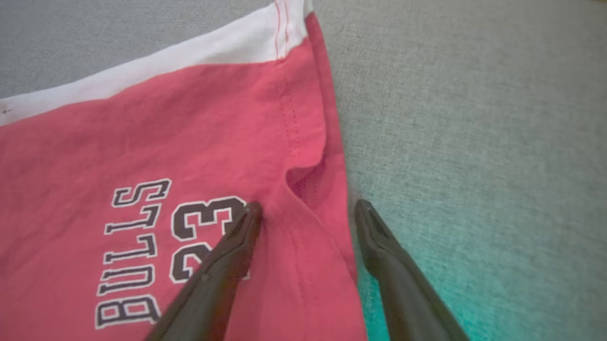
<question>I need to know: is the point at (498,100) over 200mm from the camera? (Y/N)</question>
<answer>N</answer>
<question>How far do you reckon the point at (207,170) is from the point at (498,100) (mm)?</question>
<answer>About 131mm.</answer>
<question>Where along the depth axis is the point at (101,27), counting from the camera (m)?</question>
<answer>I'd estimate 0.168m.</answer>
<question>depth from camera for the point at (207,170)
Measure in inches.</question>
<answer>It's about 4.1in away.</answer>
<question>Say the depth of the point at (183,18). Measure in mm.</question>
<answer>I'd say 153mm.</answer>
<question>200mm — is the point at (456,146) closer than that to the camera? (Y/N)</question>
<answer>Y</answer>
